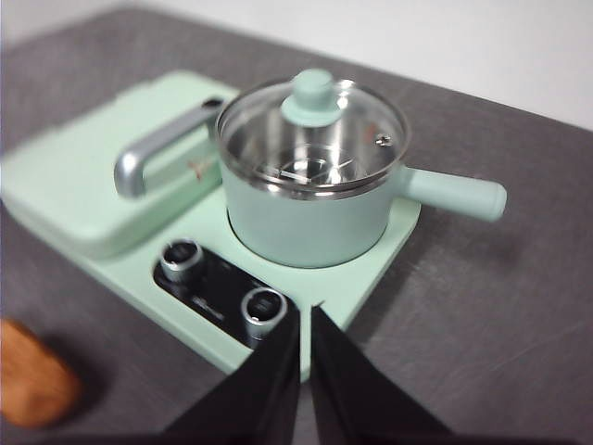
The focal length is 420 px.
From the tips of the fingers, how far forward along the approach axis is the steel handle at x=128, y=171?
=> Around 230 millimetres to go.
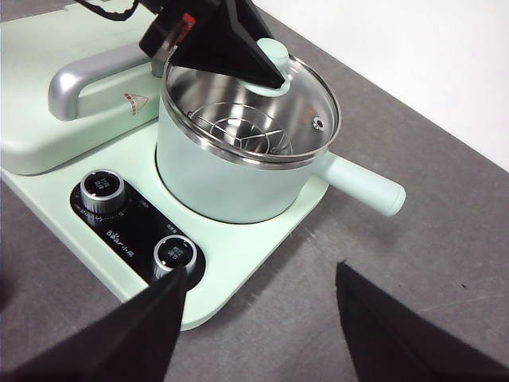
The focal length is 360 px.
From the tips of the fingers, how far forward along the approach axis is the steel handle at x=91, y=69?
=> Around 209 millimetres to go.
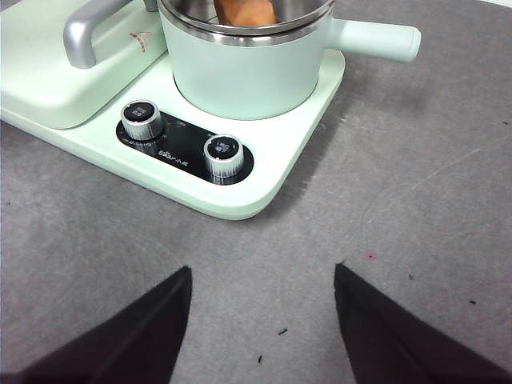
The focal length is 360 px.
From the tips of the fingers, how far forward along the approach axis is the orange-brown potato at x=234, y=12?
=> Around 247 millimetres to go.
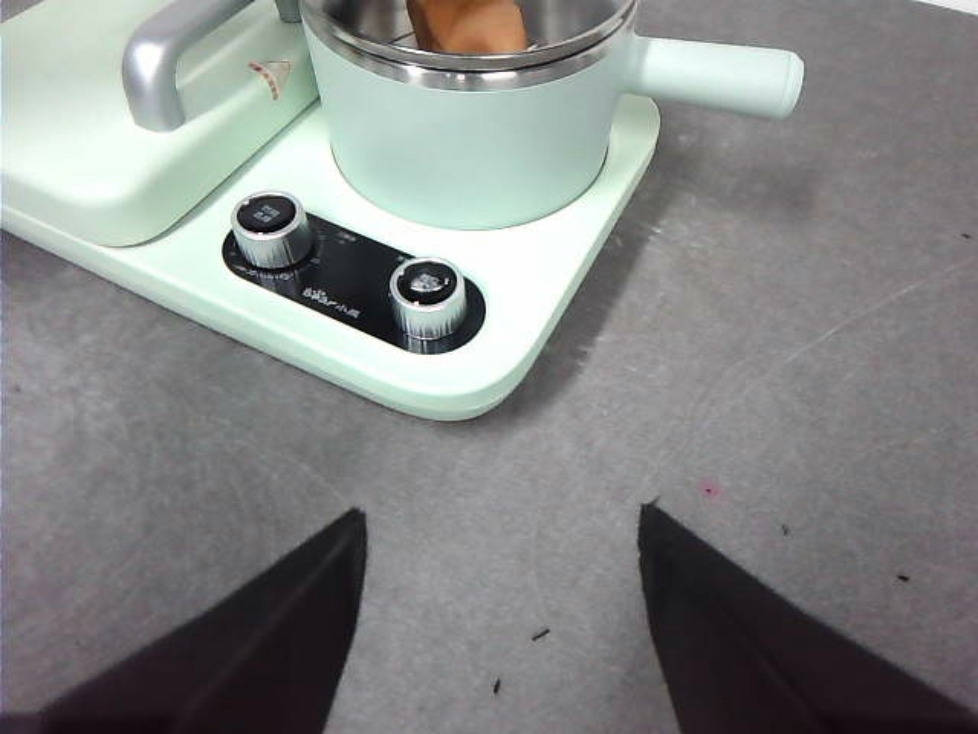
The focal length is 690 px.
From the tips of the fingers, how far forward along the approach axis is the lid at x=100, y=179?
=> Around 219 millimetres to go.
